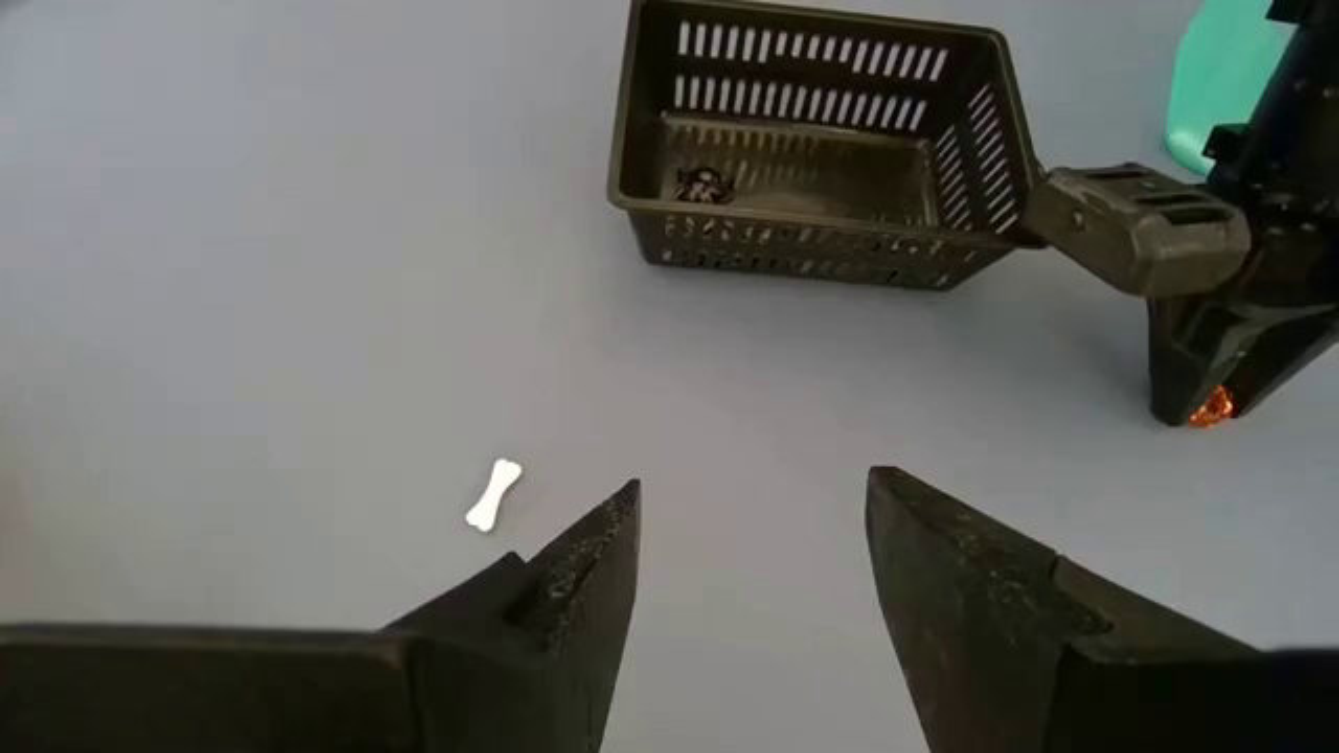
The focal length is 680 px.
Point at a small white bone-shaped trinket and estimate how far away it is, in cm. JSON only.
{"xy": [496, 496], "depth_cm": 23.1}
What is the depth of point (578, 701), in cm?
6.9
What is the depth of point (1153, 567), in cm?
24.2
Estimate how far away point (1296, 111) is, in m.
0.195
